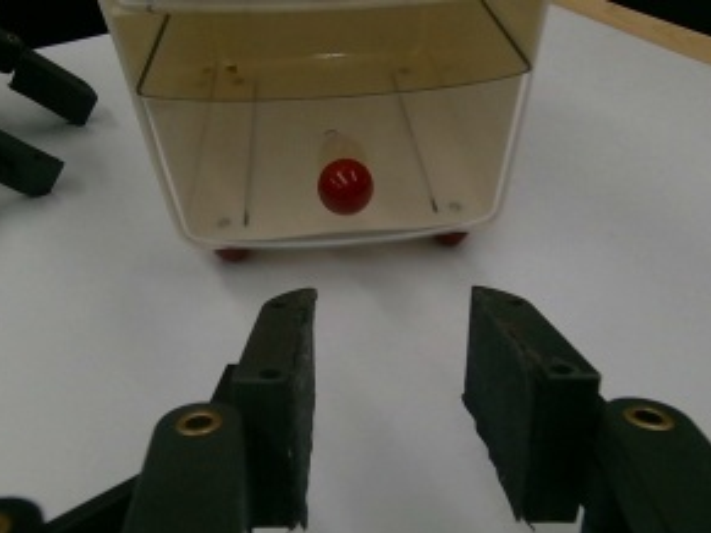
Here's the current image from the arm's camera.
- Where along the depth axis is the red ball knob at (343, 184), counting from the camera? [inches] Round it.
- 7 inches
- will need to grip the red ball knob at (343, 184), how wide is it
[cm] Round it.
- 2 centimeters
